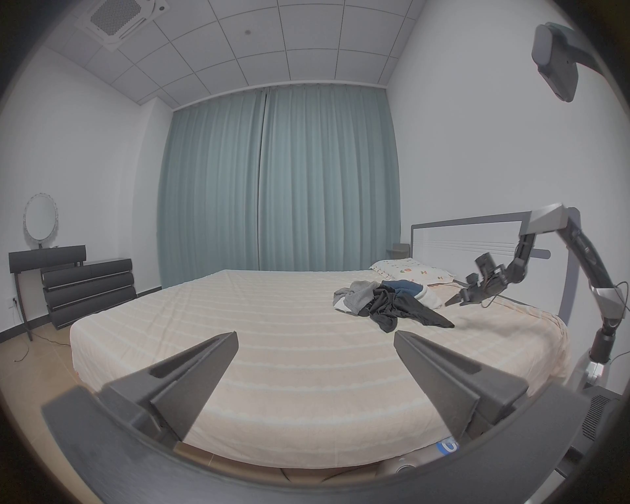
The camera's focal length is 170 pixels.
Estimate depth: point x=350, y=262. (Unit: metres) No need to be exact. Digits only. 1.96
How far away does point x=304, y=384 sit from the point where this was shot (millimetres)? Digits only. 322
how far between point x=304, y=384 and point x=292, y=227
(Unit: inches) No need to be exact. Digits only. 68
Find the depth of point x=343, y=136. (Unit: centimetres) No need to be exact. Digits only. 183
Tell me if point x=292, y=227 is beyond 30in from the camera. yep
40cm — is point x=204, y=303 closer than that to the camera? nope
